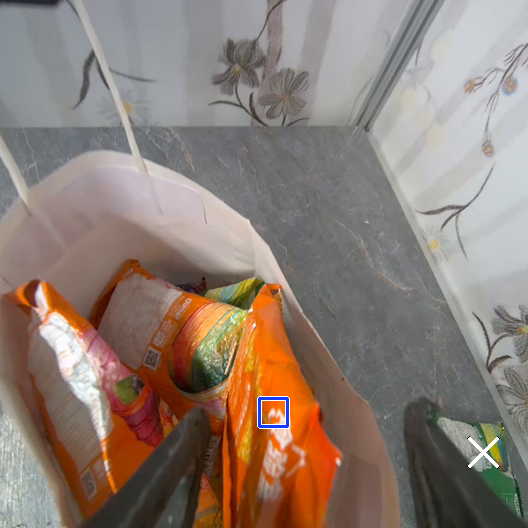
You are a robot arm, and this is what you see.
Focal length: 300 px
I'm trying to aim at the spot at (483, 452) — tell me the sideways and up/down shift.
0.240 m right; 0.312 m down
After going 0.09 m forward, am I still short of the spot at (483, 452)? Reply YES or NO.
YES
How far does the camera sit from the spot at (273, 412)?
0.101 m
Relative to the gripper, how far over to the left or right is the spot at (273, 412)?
0.010 m left
